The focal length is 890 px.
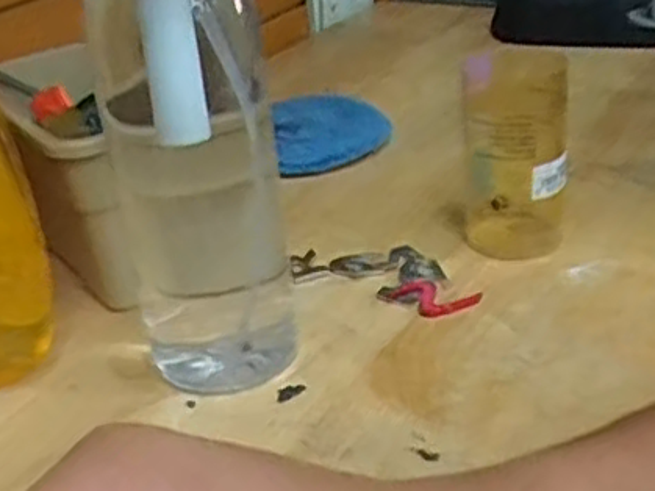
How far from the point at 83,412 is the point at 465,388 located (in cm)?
16.3

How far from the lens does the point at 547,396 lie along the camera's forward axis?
14.31 inches

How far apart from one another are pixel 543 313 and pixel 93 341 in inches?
8.41

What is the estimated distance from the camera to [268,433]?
355 millimetres

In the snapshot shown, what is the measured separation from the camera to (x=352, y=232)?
1.637 ft

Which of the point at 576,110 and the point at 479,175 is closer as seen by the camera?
the point at 479,175

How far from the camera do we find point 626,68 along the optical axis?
0.703 meters

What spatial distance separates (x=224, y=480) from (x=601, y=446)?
0.372 feet

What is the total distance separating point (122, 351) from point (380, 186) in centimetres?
20.2

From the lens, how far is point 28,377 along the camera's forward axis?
0.406 metres

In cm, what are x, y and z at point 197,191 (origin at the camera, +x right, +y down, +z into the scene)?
(-5.3, -2.2, 35.9)

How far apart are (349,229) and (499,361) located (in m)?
0.142

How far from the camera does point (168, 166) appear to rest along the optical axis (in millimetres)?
352

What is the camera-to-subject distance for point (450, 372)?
38.3cm

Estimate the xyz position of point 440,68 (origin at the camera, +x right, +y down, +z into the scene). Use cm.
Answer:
(9.0, -14.2, 71.2)

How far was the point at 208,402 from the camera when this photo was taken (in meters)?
0.380

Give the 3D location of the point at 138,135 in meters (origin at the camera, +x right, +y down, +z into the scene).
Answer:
(-0.073, -0.043, 0.342)

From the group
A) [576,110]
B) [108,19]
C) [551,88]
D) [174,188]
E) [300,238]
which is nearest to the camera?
[108,19]

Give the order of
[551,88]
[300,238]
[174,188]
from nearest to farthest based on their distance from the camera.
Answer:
1. [174,188]
2. [551,88]
3. [300,238]

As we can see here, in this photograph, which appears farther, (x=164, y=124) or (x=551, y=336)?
(x=551, y=336)

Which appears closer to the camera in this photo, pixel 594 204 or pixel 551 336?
pixel 551 336

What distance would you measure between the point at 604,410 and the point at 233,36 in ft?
0.676

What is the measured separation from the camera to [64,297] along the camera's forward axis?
18.03 inches
